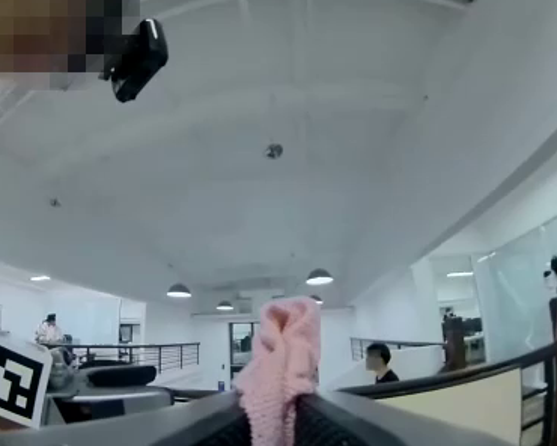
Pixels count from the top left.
- Which is nearer to the camera, would you say: the point at (366, 410) or the cloth at (280, 381)?
- the point at (366, 410)
- I need to know which of the point at (356, 154) and the point at (294, 225) is farther from the camera.
- the point at (294, 225)
- Compute the norm of the vector from the cloth at (280, 381) to the point at (356, 154). Answer in metres.
- 3.41 metres
- which one closer to camera, the point at (176, 246) or the point at (231, 359)?
- the point at (176, 246)
- Give the depth of the point at (277, 160) relative to the camera. Answer in metres.
- 3.21 metres
- distance camera the point at (453, 299)
Answer in metres.
- 3.25 metres
